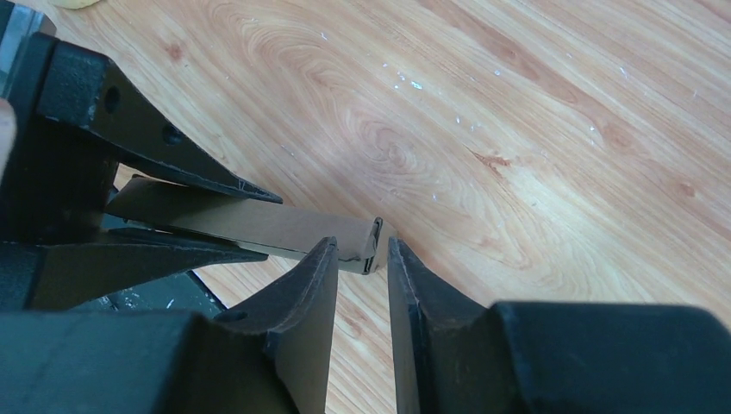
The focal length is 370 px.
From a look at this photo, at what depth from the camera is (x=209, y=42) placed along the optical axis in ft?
0.955

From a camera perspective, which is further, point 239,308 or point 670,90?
point 670,90

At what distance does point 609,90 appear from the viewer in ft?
0.753

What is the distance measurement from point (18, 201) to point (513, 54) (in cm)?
26.0

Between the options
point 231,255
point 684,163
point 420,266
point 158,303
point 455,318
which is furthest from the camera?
point 158,303

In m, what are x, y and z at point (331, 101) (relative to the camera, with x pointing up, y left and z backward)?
(0.075, 0.022, -0.267)

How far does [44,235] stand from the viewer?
112mm

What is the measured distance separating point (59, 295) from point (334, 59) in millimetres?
222

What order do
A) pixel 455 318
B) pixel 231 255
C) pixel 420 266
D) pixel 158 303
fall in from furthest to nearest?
pixel 158 303 > pixel 231 255 > pixel 420 266 > pixel 455 318

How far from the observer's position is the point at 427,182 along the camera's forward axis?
0.249m

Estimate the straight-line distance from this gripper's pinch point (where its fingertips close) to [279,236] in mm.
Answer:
32

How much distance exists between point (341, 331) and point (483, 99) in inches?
7.21

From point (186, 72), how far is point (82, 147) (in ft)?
0.642

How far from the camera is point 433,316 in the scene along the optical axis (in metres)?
0.071

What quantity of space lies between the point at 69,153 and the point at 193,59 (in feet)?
0.682

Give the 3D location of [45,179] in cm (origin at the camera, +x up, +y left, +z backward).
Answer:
(0.7, 9.1, -10.5)

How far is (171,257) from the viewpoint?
0.470ft

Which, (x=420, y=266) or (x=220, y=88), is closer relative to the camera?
(x=420, y=266)

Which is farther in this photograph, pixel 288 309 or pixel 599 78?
pixel 599 78

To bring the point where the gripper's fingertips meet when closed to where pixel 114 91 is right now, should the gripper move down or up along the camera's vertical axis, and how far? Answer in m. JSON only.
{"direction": "up", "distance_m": 0.051}

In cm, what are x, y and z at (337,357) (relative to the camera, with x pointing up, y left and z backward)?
(-10.4, 1.7, -25.3)

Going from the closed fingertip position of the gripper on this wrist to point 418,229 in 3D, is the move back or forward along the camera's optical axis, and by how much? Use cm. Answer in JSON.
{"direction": "forward", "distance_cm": 9.9}

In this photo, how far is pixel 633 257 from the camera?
22.0 centimetres

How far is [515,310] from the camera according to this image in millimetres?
34

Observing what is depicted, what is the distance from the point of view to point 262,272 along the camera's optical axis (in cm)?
26.9

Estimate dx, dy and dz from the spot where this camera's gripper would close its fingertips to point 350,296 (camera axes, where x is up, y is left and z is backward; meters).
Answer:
(-0.045, 0.002, -0.105)
